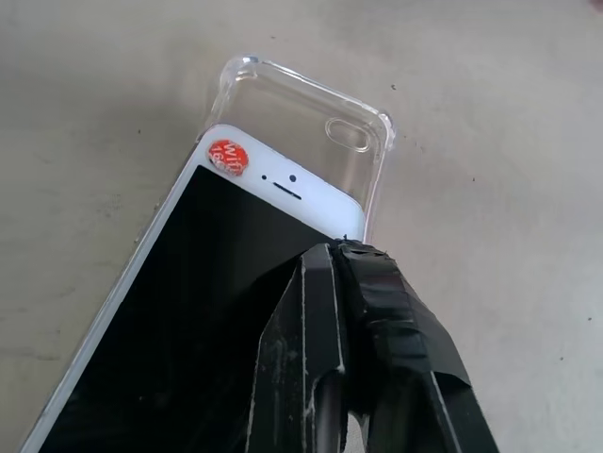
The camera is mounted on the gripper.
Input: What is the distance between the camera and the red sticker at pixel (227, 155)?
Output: 11.1 centimetres
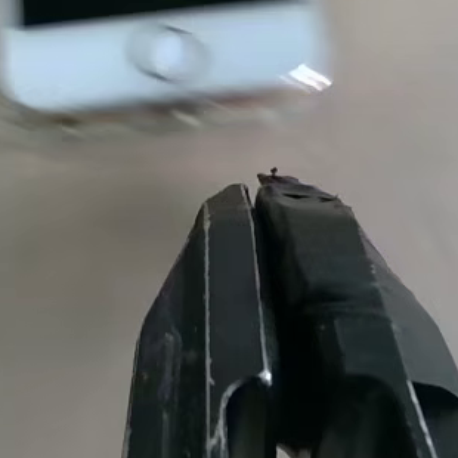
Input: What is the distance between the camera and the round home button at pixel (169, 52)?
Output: 10.5 centimetres
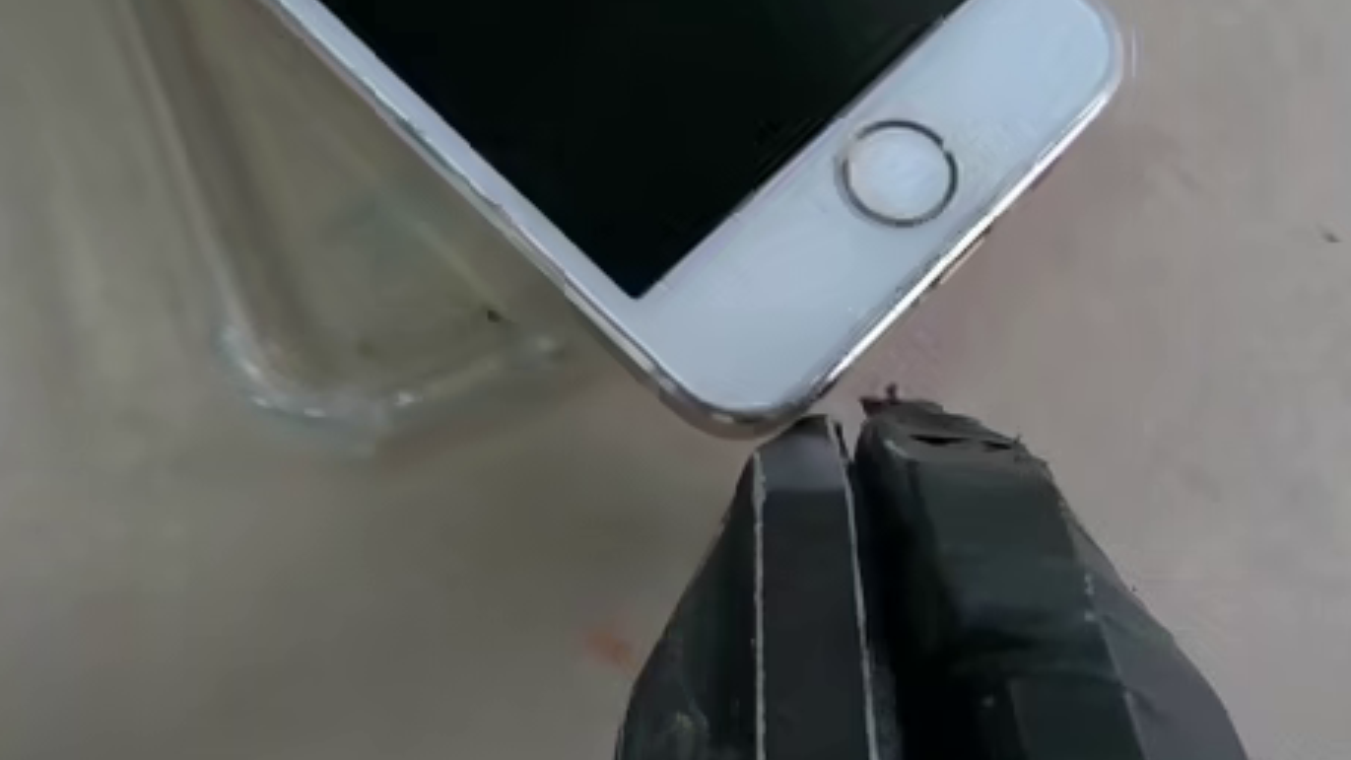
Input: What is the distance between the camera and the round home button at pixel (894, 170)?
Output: 10.6 centimetres
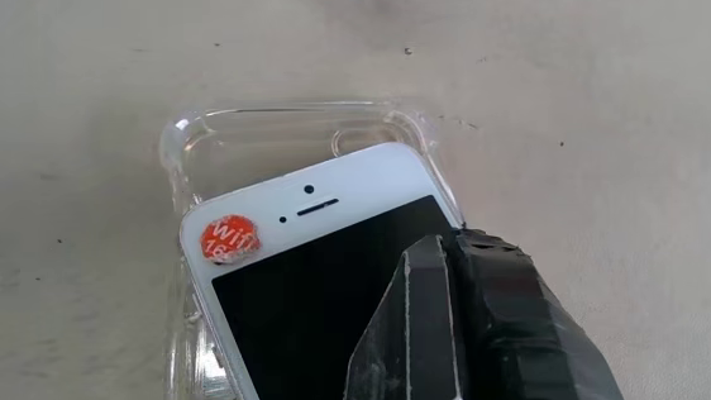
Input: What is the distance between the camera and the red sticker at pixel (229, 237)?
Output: 9.7 centimetres
